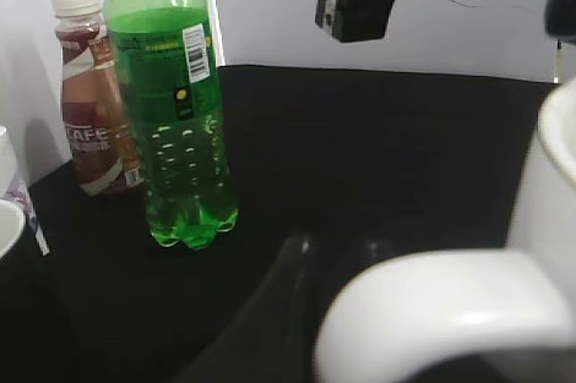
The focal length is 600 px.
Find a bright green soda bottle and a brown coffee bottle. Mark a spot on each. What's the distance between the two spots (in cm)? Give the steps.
Bright green soda bottle: at (169, 104), depth ≈ 36.4 cm
Brown coffee bottle: at (87, 92), depth ≈ 44.6 cm
Difference in the image plane ≈ 8.1 cm
Depth difference = 44.6 − 36.4 = 8.2 cm
Total distance = √(difference in the image plane² + depth difference²) = √(8.1² + 8.2²) = 11.5 cm
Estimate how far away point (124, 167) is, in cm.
46.8
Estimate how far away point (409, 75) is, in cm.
68.1
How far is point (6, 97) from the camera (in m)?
0.478
